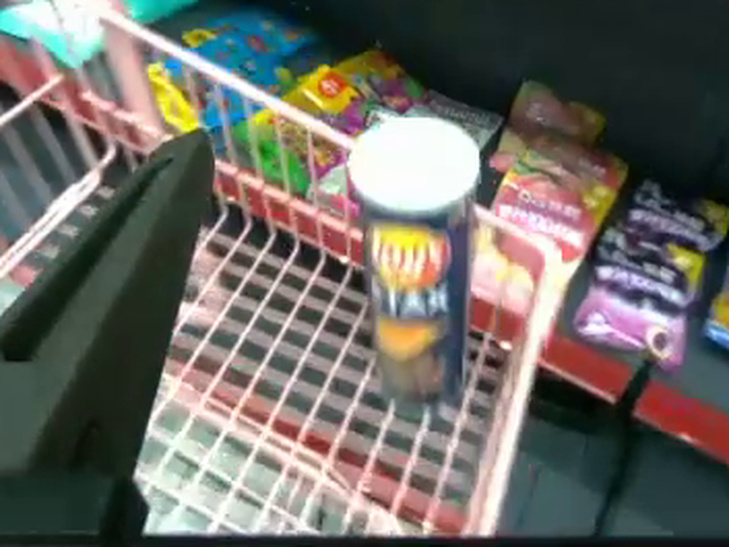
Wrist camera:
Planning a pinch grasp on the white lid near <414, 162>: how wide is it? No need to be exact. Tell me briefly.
Maybe 0.07 m.

